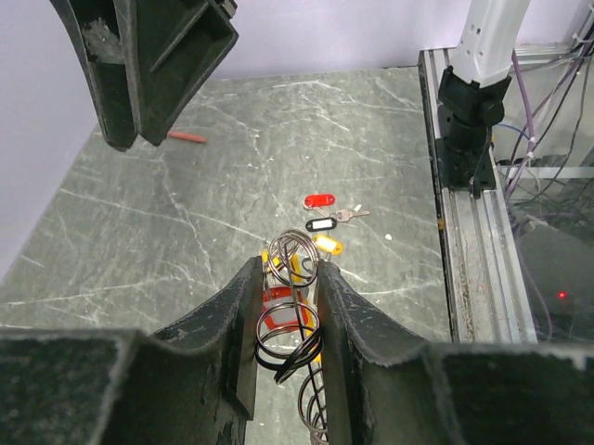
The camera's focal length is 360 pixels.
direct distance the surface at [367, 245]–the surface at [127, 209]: 0.43 m
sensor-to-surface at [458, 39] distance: 0.76 m
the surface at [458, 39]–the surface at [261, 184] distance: 0.53 m
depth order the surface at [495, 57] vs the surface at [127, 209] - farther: the surface at [127, 209]
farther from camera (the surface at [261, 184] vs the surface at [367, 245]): the surface at [261, 184]
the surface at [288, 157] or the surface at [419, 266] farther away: the surface at [288, 157]
